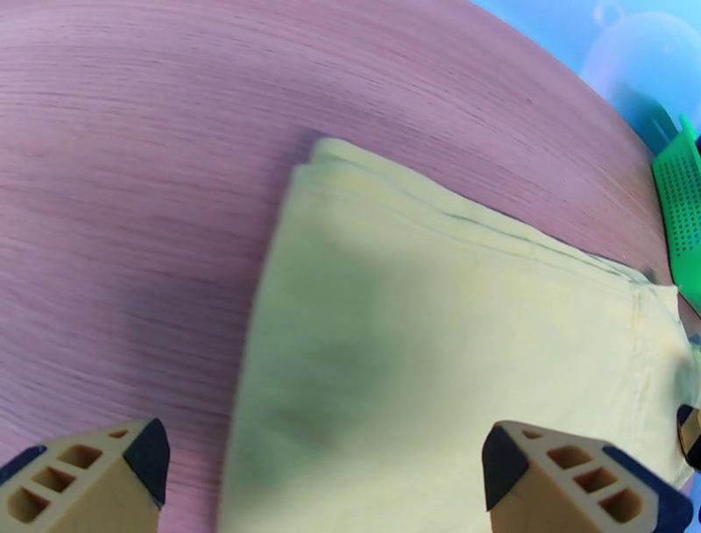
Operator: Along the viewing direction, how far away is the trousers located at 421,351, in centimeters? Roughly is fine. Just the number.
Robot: 15
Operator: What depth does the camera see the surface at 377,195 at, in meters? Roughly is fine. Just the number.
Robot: 0.17
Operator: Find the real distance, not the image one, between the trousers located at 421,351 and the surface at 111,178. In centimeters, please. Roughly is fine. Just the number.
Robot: 16
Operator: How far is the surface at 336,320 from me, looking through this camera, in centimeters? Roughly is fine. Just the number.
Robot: 15
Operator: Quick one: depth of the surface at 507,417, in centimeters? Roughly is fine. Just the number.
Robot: 16
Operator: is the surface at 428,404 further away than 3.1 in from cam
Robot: Yes.
